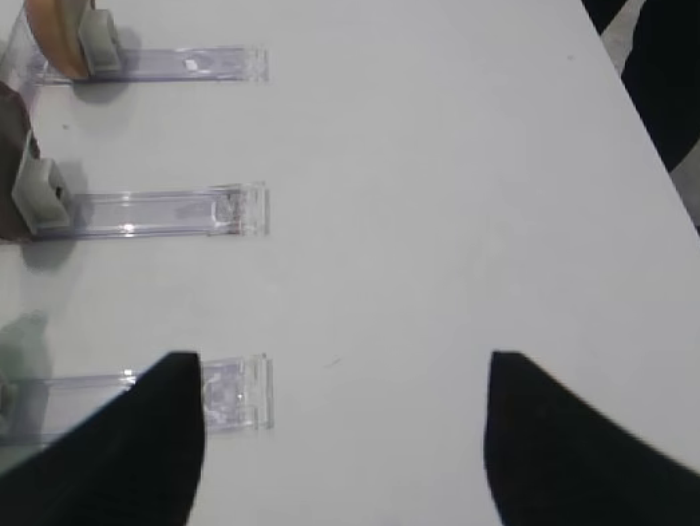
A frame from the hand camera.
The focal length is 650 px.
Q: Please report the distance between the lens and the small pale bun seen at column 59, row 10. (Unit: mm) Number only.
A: 411
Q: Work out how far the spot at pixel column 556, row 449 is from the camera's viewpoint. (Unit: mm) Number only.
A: 89
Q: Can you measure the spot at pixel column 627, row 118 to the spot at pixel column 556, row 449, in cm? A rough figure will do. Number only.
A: 45
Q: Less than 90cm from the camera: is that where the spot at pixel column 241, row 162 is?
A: yes
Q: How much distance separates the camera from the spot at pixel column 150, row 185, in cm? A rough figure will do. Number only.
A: 42
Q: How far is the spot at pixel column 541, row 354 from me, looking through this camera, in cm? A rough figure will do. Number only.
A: 36
